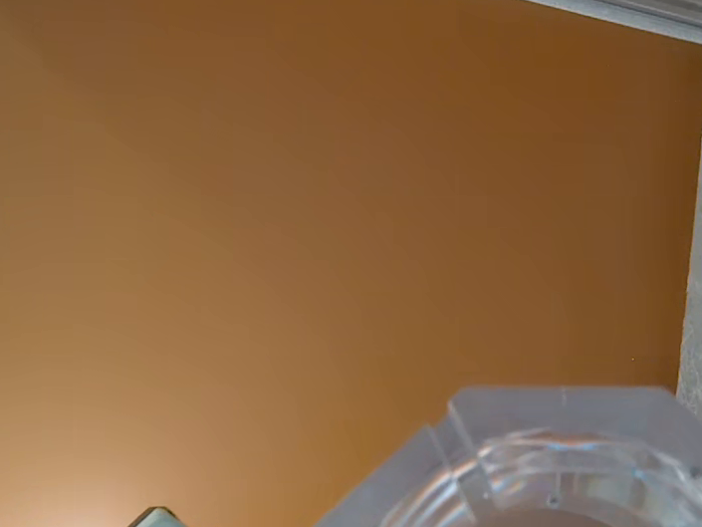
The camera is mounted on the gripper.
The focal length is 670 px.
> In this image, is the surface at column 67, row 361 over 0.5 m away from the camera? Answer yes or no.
Yes
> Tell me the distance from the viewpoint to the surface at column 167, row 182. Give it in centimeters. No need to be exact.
Roughly 76 cm
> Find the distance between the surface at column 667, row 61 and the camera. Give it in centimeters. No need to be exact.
Roughly 73 cm
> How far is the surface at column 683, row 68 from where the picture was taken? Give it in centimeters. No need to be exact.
Roughly 73 cm
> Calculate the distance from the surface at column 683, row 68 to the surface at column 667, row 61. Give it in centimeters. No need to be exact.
Roughly 2 cm
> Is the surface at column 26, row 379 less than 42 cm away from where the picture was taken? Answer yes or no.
No
